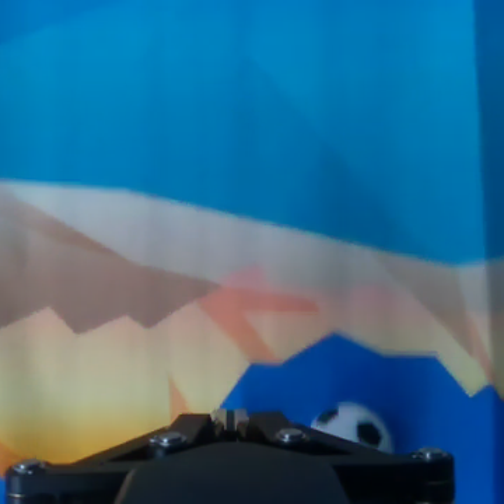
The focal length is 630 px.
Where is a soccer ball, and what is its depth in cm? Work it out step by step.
Position in the image: (347, 422)
Edges: (323, 412), (389, 434)
Apparent size = sqrt((389 - 323)^2 + (434 - 412)^2) = 70 px
Physical size ≈ 2.7 cm
Distance from the camera = focal length * physical size / apparent size = 630 * 2.7 / 70 = 24.3 cm
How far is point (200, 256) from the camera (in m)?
0.281
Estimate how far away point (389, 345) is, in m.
0.276
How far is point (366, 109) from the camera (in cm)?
28.2
